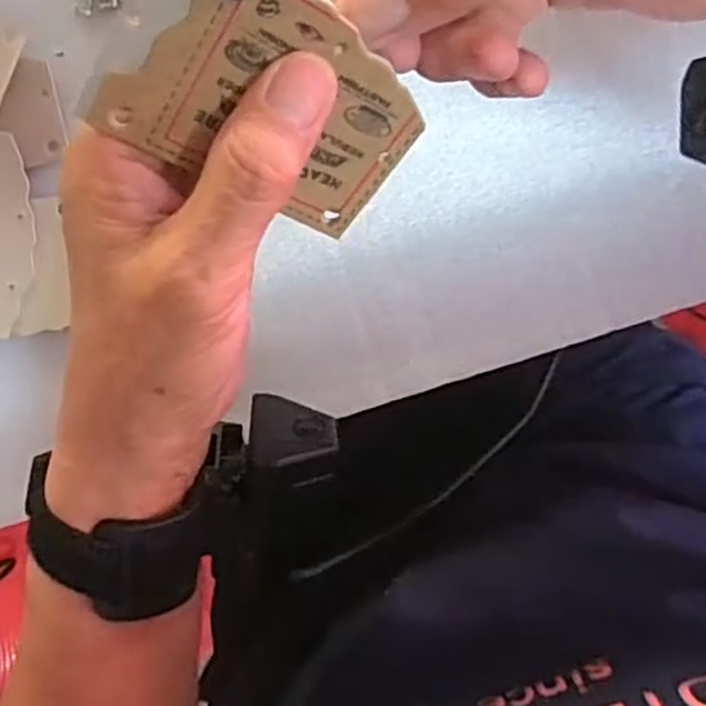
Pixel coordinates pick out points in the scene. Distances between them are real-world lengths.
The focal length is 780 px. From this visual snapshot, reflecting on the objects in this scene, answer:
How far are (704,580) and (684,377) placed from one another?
7.45 inches

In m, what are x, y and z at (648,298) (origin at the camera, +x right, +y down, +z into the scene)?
(0.109, -0.023, 0.317)

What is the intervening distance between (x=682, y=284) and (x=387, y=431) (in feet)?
0.845

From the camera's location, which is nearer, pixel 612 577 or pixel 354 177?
pixel 354 177

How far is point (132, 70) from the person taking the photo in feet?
0.599

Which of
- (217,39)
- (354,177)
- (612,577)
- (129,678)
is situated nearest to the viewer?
(217,39)

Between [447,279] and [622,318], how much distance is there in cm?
6.7

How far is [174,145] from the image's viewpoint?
19.6 centimetres

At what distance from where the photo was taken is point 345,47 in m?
0.188

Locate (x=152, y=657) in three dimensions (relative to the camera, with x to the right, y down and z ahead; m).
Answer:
(-0.068, 0.099, 0.264)

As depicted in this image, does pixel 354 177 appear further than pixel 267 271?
No

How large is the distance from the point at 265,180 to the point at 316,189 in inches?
1.31

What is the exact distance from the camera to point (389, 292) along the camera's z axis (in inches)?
12.48

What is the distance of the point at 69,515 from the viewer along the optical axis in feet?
0.756

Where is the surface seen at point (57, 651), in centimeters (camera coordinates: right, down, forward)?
(-9.2, 9.1, 24.3)

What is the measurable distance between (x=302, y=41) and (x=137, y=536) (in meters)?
0.148

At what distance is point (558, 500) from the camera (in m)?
0.374

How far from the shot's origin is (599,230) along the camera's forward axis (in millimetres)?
315

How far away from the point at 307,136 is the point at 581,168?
0.158 m

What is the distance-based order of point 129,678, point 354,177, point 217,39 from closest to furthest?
point 217,39, point 354,177, point 129,678

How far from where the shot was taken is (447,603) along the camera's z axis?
315 millimetres

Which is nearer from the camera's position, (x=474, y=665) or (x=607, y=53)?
(x=474, y=665)

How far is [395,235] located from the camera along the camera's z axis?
0.314 m
